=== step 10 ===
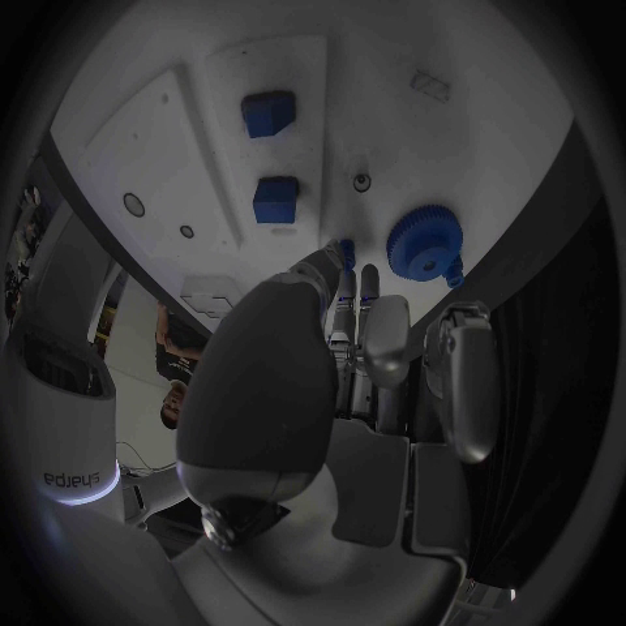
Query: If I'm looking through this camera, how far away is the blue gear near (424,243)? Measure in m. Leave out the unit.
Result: 0.098
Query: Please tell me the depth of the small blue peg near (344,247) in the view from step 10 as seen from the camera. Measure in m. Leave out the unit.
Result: 0.127
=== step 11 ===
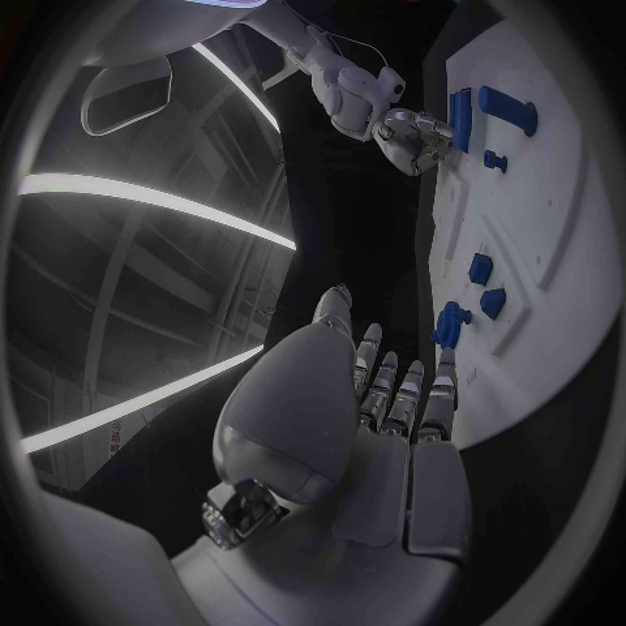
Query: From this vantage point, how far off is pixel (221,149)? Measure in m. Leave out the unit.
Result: 2.153
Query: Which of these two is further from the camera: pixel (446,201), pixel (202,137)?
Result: pixel (202,137)
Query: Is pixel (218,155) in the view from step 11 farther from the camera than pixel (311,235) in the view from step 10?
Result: Yes
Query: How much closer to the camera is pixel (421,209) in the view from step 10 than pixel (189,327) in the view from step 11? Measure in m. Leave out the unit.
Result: 1.933
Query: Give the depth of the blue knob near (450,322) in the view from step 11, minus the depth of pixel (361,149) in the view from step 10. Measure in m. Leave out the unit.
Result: 0.121
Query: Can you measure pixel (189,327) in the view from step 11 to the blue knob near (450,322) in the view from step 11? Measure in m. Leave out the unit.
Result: 2.633
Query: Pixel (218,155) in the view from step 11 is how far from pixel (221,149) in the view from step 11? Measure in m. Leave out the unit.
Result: 0.100
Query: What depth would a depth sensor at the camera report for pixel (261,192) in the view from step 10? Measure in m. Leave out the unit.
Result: 0.083
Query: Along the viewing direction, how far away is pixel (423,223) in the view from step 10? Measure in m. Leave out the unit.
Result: 0.094
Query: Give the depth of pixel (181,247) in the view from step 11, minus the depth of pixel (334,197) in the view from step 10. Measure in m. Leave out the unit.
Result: 1.644
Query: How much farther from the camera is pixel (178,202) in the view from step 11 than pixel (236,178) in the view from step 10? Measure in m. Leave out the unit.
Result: 1.106
